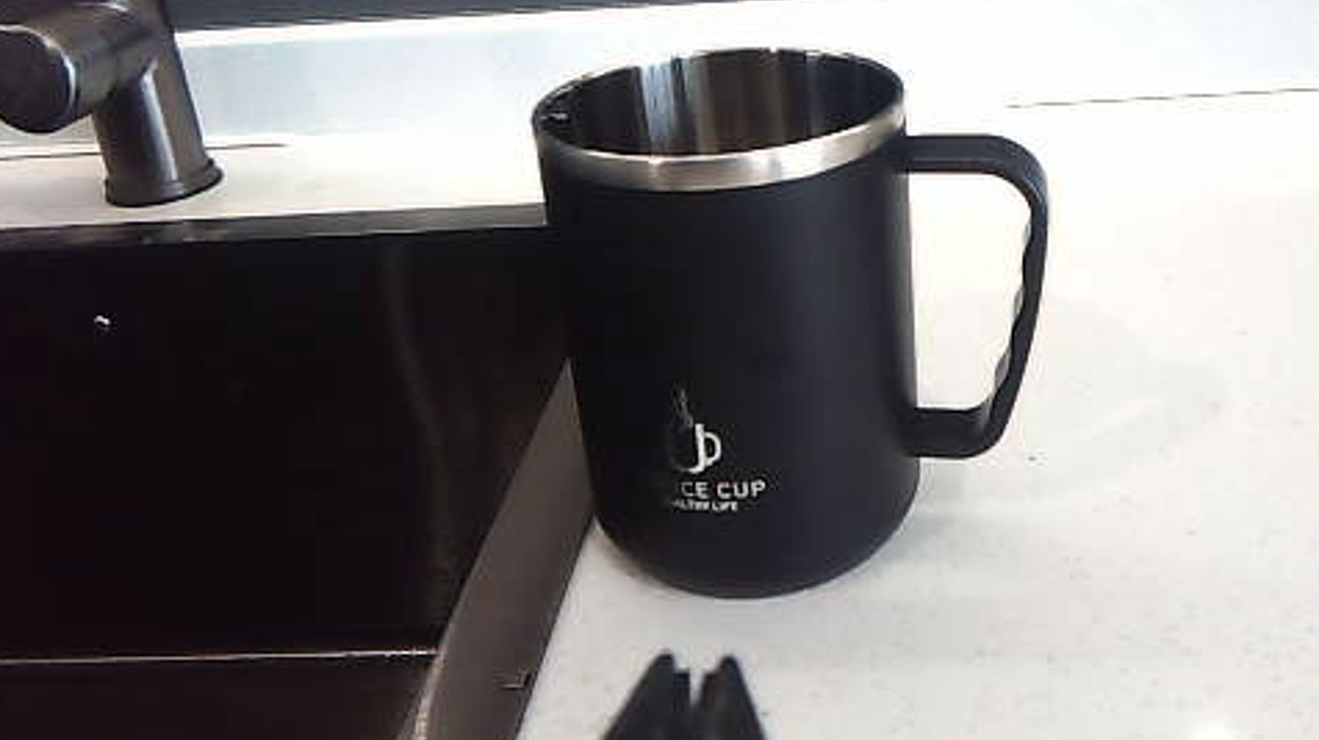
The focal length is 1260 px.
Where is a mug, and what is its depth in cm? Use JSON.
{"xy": [727, 317], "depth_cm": 25.8}
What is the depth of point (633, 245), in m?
0.26
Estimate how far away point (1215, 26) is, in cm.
58.9
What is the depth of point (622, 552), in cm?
30.7
